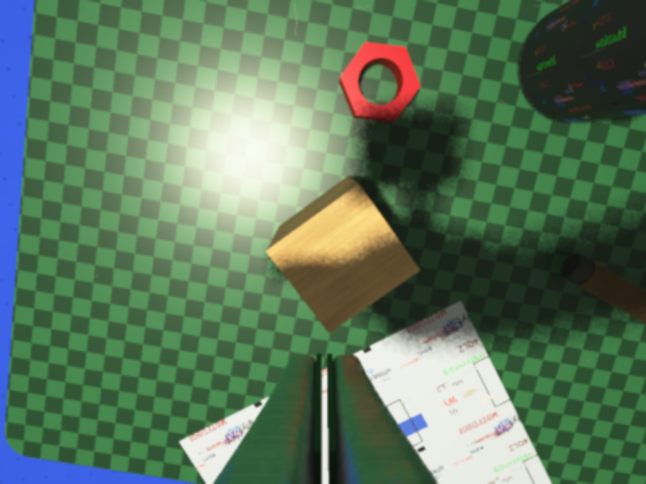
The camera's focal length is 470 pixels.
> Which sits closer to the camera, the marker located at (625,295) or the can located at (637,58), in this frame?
The can is closest.
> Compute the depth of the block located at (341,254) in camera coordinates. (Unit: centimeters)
21.7 centimeters, roughly.
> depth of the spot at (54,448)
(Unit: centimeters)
That's 31.9 centimeters.
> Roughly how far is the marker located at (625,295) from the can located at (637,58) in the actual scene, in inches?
About 6.3 inches, straight-line.
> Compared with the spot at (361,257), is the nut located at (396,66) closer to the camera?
No.
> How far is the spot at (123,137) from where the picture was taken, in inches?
It's roughly 11.1 inches from the lens.
